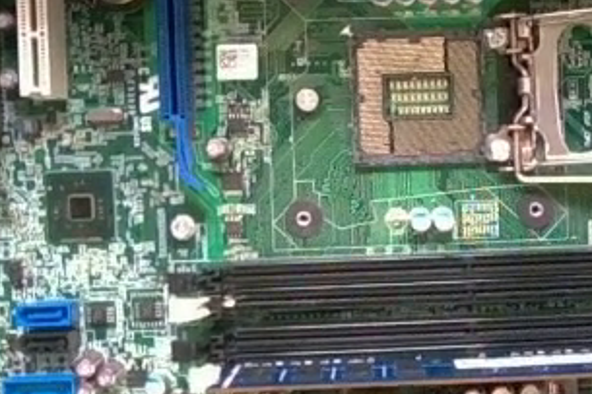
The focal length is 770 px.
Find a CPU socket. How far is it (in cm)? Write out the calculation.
Location: (422, 96)
Edges: (415, 35), (420, 163)
Apparent size = sqrt((420 - 415)^2 + (163 - 35)^2) = 128 px
True size ≈ 4.1 cm
Distance = focal length * true size / apparent size = 770 * 4.1 / 128 = 24.7 cm
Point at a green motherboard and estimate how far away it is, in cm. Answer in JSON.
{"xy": [307, 164], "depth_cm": 24.7}
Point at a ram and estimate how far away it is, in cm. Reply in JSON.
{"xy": [441, 371], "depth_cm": 22.8}
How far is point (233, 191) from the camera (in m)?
0.25
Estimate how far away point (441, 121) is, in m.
0.25
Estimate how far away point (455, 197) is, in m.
0.25
